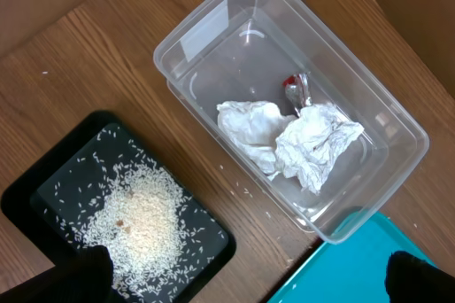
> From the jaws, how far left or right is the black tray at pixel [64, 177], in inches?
10.4 in left.
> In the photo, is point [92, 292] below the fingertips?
Yes.
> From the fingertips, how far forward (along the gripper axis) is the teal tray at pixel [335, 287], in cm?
23.2 cm.
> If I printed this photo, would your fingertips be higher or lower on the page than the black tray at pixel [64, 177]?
Lower.
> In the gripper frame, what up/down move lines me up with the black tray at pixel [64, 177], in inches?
5.0 in down.
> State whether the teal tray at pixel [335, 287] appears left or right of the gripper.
Right.
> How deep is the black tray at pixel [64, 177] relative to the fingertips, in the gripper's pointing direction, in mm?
281 mm.
